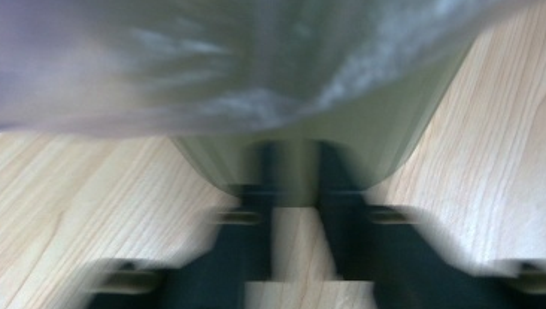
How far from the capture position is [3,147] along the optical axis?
0.232 m

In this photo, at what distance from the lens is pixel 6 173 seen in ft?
0.707

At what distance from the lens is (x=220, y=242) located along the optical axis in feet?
0.218

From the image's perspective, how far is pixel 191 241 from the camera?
16.8 cm

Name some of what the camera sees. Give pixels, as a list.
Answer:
- bin (305, 135)

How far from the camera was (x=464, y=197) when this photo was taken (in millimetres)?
163

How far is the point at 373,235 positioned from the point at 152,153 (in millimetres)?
172

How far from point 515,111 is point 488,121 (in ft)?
0.061

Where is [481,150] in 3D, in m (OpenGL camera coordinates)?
(0.115, 0.002, -0.178)

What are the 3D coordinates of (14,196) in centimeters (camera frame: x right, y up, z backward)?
(-16.5, -2.7, -20.3)

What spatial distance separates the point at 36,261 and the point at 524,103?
294mm

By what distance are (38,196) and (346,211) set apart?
20.6cm

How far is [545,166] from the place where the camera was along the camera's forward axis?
168mm

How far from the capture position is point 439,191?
16.7 centimetres

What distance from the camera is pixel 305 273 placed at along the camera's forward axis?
0.150 meters

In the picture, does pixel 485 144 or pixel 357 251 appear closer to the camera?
pixel 357 251

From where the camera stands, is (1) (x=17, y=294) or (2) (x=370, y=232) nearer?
(2) (x=370, y=232)

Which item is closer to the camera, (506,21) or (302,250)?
(302,250)
